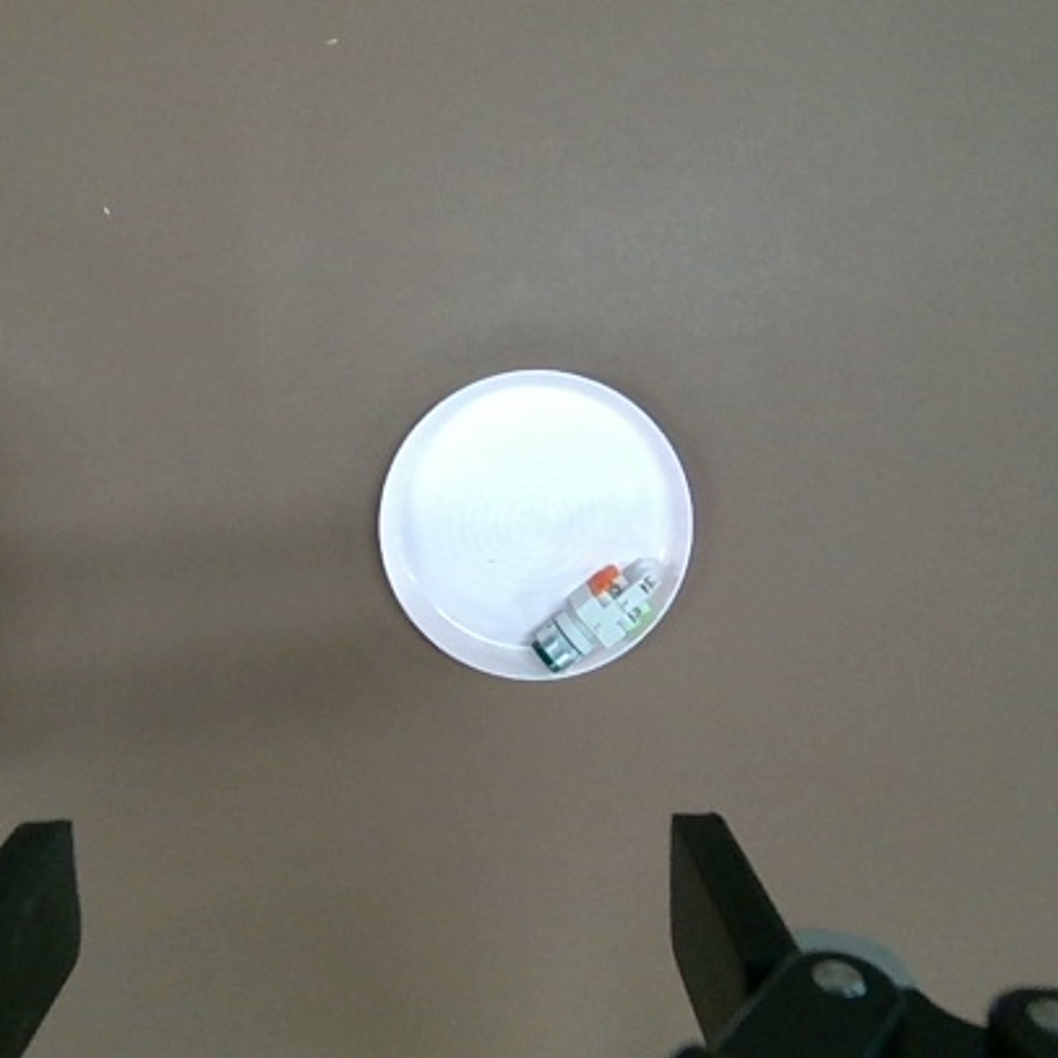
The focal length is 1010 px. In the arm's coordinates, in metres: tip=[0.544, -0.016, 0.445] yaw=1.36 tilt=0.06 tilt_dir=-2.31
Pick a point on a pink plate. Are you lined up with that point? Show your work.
Pink plate: pixel (501, 493)
Going straight down, the gripper lands at: (457, 505)
Offset right in the image ≈ 0.026 m
Offset up in the image ≈ 0.006 m
Image right, in the arm's axes = (cos(yaw), sin(yaw)) = (cos(1.36), sin(1.36)) = (0.209, 0.978)
Image up, in the arm's axes = (-sin(yaw), cos(yaw)) = (-0.978, 0.209)
Move = offset right · image right + offset up · image up = 0.026 · (0.209, 0.978) + 0.006 · (-0.978, 0.209) = (0.000, 0.027) m
Goal = tip + move = (0.544, -0.016) + (0.000, 0.027) = (0.544, 0.011) m
Length of the move = √(0.000² + 0.027²) = 0.027 m
Lined up (within 0.02 m)? 0.027 ≥ 0.02, so no
